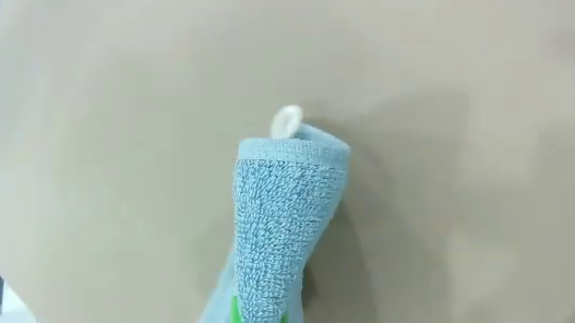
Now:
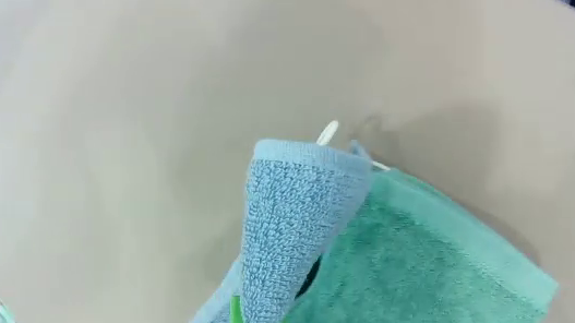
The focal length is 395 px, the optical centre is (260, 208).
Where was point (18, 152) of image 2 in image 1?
[107, 172]
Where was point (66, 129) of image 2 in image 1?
[202, 135]
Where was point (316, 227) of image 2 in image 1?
moved
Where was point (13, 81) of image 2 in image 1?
[85, 74]
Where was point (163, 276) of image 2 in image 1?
out of view
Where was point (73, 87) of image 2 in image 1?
[207, 73]
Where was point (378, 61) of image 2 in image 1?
out of view
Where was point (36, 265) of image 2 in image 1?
out of view
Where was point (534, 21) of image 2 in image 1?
out of view
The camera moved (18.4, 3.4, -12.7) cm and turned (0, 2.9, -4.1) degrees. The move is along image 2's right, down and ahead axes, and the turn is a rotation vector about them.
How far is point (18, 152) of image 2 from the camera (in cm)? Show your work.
In image 1: (107, 172)
Lens distortion: too large to triangulate
Depth ≈ 49.9 cm
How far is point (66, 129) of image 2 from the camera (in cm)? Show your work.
In image 1: (202, 135)
Lens distortion: too large to triangulate
Depth ≈ 45.0 cm
